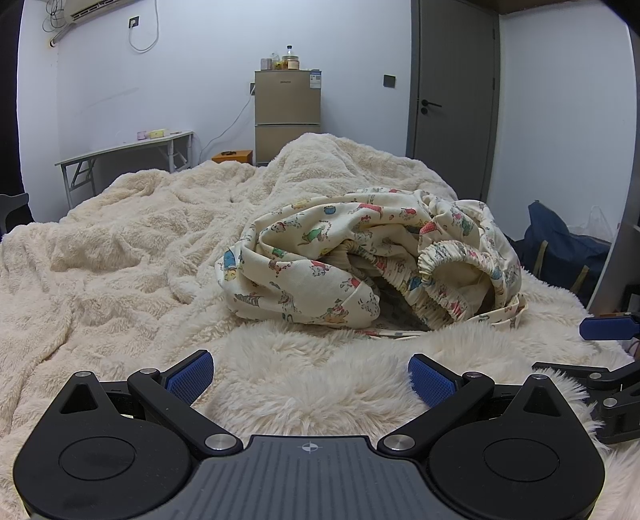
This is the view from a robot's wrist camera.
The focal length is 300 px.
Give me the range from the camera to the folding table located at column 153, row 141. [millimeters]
About 1541 millimeters from the camera.
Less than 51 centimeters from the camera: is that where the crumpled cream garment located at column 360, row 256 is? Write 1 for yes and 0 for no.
1
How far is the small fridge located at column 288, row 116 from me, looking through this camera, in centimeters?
About 153 centimeters from the camera.
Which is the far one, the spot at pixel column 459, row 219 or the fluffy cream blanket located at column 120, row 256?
The fluffy cream blanket located at column 120, row 256 is further.
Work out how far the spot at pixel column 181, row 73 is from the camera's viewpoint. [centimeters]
The camera is 161 centimeters from the spot at pixel column 181, row 73.
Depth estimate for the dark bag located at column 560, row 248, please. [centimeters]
Its depth is about 95 centimeters.
